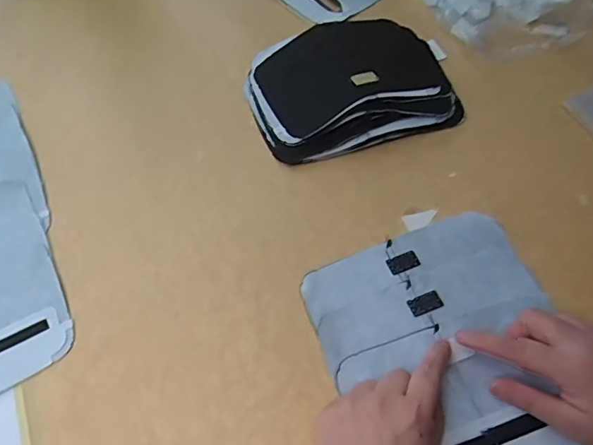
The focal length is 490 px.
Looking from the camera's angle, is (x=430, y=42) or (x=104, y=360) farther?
(x=430, y=42)

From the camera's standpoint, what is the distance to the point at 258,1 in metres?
0.655

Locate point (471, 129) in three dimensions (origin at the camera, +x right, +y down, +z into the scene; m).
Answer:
(0.190, -0.100, 0.528)

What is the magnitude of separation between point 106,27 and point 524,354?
65.6cm

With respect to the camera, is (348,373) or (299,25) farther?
(299,25)

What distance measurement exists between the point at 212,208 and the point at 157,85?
0.231 meters

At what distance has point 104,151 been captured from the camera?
22.33 inches

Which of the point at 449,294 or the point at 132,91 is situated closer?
the point at 449,294

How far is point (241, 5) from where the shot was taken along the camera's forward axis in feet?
2.186

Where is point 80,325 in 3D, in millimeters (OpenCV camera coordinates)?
(-189, 91, 424)

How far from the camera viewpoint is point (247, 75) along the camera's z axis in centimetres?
58.1

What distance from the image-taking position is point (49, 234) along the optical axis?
476 millimetres

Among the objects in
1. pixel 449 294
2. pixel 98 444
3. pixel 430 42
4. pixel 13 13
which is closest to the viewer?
pixel 98 444

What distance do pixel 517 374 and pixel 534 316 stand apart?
4.6cm

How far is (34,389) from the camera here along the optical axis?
1.303ft

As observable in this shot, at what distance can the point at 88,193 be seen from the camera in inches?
20.24

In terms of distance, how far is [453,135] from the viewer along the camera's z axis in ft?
1.721

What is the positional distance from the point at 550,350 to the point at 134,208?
40.1cm

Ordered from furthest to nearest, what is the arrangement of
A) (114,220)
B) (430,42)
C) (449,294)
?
1. (430,42)
2. (114,220)
3. (449,294)

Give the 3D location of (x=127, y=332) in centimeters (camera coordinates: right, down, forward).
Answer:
(-14.7, 9.5, 42.0)

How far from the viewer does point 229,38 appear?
0.647 m

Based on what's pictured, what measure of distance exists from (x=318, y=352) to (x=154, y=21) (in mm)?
528

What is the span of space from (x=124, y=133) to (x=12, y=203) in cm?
15.1
